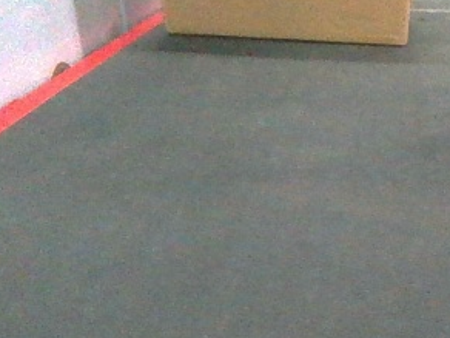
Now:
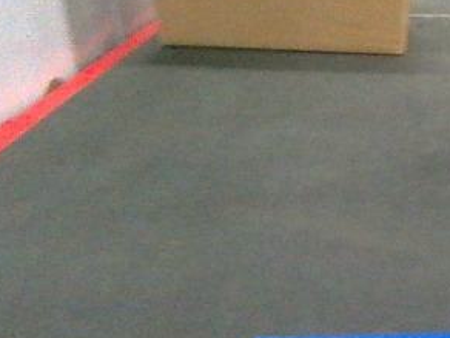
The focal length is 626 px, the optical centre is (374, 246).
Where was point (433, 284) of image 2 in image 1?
[434, 253]
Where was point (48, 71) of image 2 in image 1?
[54, 55]
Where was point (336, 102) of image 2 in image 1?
[339, 88]
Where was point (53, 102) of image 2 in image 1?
[59, 84]
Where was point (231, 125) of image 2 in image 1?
[236, 108]
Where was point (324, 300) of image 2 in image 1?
[326, 265]
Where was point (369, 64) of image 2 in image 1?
[371, 54]
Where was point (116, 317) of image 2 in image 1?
[123, 278]
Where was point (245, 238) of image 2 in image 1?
[249, 209]
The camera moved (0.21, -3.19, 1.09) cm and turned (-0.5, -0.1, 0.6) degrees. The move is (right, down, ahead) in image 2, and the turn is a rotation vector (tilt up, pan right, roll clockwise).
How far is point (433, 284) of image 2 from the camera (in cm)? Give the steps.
Same point in image 1: (434, 253)
Lens distortion: small
Corrected for the turn = (434, 253) rotated by (0.5, 0.1, -0.6) degrees = (435, 247)
Disparity in y = 247 - 284 = -37 px
Pixels from centre = 247 - 246 = 1 px
Depth = (focal length * move down - pixels from centre * move ahead) / disparity = (626 * (-3.19) - 1 * 1.09) / (-37) = (-1996.94 - 1.09) / (-37) = -1998.03 / (-37) = 54.0 cm
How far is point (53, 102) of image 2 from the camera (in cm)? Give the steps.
Same point in image 1: (59, 84)
Lens distortion: small
Corrected for the turn = (59, 84) rotated by (0.5, 0.1, -0.6) degrees = (58, 82)
Disparity in y = 82 - 102 = -20 px
Pixels from centre = 82 - 246 = -164 px
Depth = (focal length * move down - pixels from centre * move ahead) / disparity = (626 * (-3.19) - (-164) * 1.09) / (-20) = (-1996.94 - (-178.76)) / (-20) = -1818.18 / (-20) = 90.9 cm
